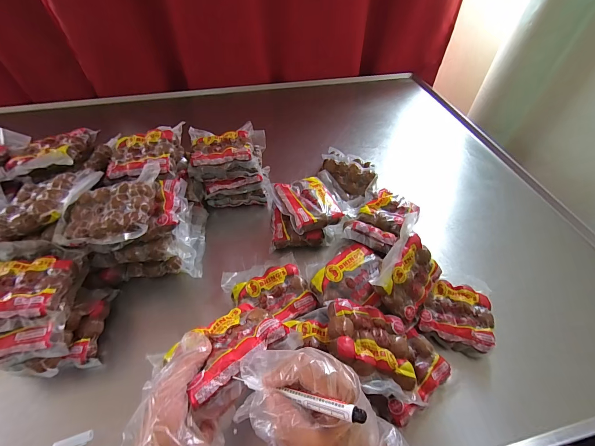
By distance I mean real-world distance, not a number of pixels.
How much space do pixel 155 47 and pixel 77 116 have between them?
36.5cm

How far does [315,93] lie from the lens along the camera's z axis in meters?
1.045

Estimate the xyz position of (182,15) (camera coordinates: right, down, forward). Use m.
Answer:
(-0.346, -0.620, 0.882)

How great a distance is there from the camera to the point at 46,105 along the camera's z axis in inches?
37.78

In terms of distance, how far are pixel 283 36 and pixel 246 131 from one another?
0.555 m

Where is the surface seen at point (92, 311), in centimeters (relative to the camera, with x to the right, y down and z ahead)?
(-32.1, 13.9, 46.1)

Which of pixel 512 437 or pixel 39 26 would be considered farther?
pixel 39 26

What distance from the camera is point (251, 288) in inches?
19.50

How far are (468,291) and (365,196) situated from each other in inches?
10.31

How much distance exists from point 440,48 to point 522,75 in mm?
274

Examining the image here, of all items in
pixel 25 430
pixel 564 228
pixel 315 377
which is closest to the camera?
pixel 315 377

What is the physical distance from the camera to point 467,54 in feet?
4.148

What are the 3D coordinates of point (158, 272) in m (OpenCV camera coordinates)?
(-0.249, 0.090, 0.529)

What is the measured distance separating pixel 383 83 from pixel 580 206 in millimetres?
822

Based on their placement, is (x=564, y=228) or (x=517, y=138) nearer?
(x=564, y=228)

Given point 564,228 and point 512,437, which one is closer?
point 512,437

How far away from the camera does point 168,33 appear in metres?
0.905

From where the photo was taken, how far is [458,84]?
4.429 ft

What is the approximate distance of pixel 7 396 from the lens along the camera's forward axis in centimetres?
42.6

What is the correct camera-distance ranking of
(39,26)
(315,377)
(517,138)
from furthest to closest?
(517,138), (39,26), (315,377)

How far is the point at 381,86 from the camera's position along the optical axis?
3.619ft

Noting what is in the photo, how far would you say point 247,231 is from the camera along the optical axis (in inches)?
24.54

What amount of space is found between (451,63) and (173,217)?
1439mm
